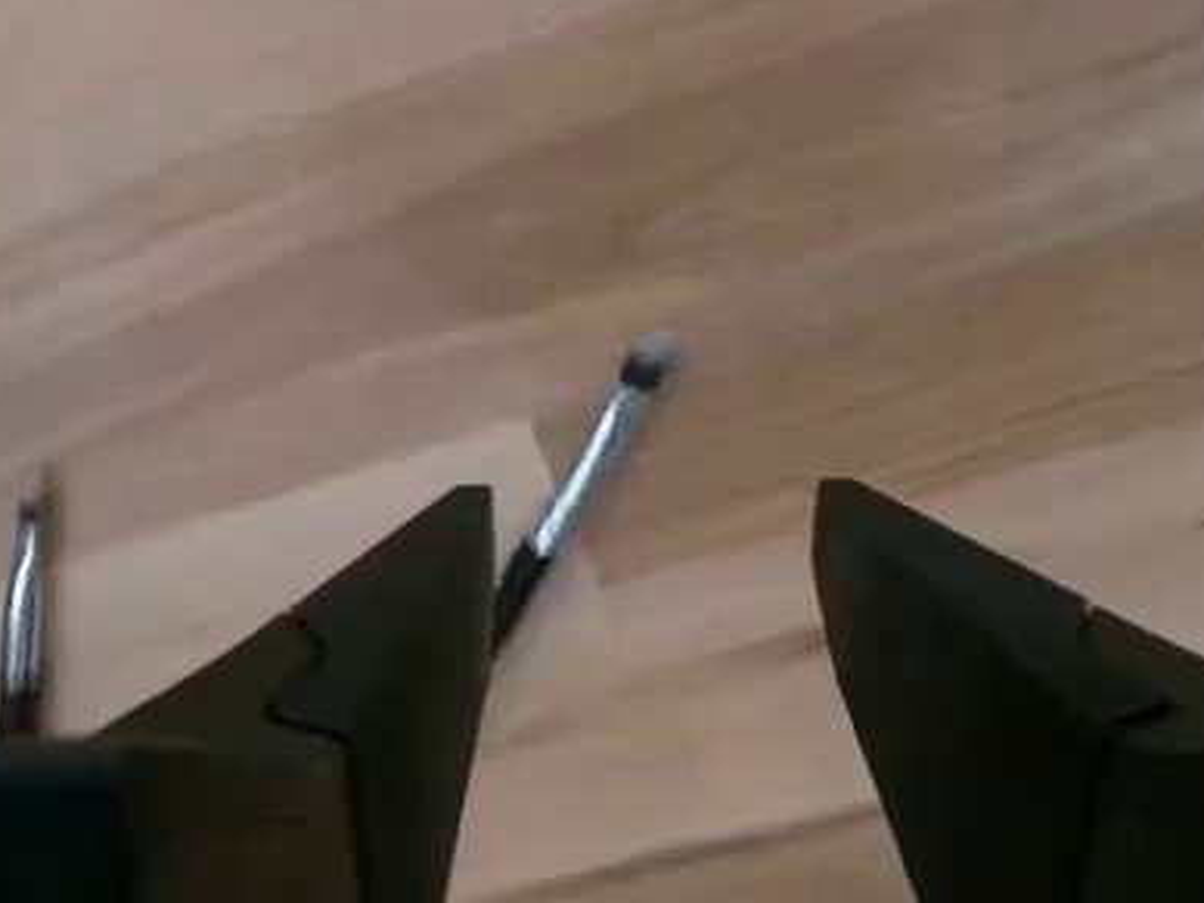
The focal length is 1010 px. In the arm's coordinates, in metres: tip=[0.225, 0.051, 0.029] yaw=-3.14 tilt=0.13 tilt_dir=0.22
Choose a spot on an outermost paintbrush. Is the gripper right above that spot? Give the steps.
Outermost paintbrush: at (578, 485)
Going straight down, the gripper lands at: (685, 360)
Error right in the image ≈ -0.016 m
Error up in the image ≈ -0.022 m
Image right, in the arm's axes = (cos(yaw), sin(yaw)) = (cos(-3.14), sin(-3.14)) = (-1.000, -0.002)
Image up, in the arm's axes = (-sin(yaw), cos(yaw)) = (0.002, -1.000)
Move = error right × image right + error up × image up = -0.016 × (-1.000, -0.002) + (-0.022) × (0.002, -1.000) = (0.016, 0.022) m
New position = tip + move = (0.225, 0.051) + (0.016, 0.022) = (0.241, 0.073) m
Length of the move = √(0.016² + 0.022²) = 0.027 m
Lined up (within 0.02 m)? 0.027 ≥ 0.02, so no
